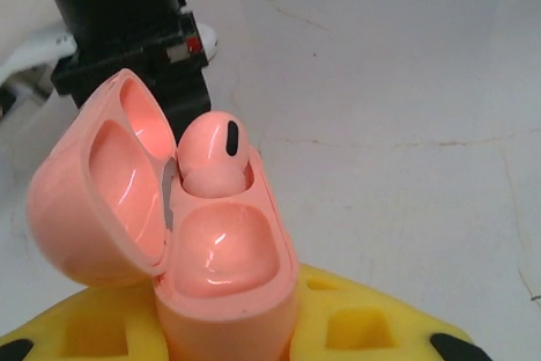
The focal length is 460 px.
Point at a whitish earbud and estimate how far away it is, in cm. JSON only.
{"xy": [215, 146], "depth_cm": 8.8}
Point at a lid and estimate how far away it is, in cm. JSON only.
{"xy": [97, 194], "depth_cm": 5.6}
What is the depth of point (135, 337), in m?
0.06
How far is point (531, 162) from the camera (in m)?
0.23
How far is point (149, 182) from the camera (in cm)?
7.7
